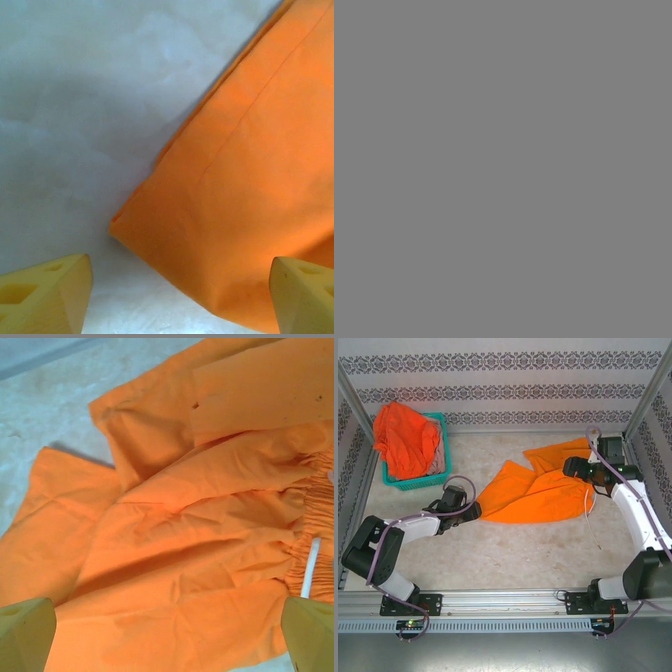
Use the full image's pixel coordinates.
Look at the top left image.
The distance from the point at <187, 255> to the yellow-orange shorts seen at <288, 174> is 73 mm.
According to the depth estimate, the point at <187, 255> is 123 mm from the camera.
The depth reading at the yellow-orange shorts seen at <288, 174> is 149 mm.
